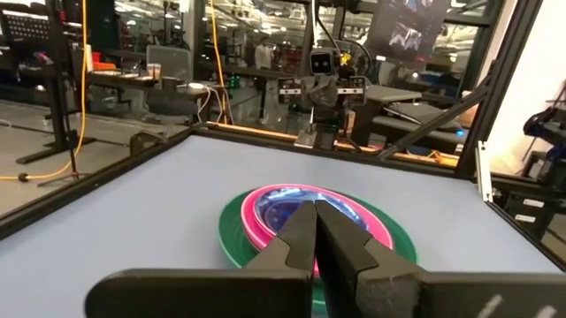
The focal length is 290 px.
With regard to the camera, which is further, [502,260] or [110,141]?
[110,141]

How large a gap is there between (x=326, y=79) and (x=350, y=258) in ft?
1.716

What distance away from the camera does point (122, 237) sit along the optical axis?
35.5 cm

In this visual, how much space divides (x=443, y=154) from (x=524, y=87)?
2857mm

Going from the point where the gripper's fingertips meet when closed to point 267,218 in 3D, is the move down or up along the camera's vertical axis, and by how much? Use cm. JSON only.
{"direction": "down", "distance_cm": 5.4}

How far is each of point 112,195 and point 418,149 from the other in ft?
3.003

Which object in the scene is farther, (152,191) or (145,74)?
(145,74)

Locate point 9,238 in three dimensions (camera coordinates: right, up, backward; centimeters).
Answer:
(-31.8, -8.9, -32.6)

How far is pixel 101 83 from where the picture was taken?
2022 millimetres

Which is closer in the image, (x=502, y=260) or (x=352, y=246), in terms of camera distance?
(x=352, y=246)

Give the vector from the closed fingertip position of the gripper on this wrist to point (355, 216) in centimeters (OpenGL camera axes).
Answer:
(8.9, -6.0, -29.9)

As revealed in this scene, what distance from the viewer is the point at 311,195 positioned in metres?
0.443

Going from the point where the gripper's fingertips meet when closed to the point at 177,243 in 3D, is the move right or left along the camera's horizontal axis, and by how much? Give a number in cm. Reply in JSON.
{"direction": "left", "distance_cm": 14.7}

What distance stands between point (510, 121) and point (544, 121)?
2.966 meters

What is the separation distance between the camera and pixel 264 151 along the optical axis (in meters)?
0.727

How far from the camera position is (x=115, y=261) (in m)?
0.316

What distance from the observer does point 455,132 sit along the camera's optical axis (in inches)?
38.96

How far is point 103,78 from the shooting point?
6.564ft

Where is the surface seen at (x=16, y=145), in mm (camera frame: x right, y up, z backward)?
(-2454, 150, -2581)

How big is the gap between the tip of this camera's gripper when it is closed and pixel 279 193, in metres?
0.314

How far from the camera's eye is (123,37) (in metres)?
3.331

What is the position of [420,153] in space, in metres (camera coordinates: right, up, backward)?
(0.467, 0.029, -0.987)

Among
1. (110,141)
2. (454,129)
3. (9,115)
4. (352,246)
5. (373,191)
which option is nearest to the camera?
(352,246)

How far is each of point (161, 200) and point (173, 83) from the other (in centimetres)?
184.9

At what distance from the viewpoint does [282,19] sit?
335.4 centimetres

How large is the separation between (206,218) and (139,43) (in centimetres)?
365.8

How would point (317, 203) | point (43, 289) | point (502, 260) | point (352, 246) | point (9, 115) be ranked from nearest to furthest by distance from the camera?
point (352, 246), point (317, 203), point (43, 289), point (502, 260), point (9, 115)
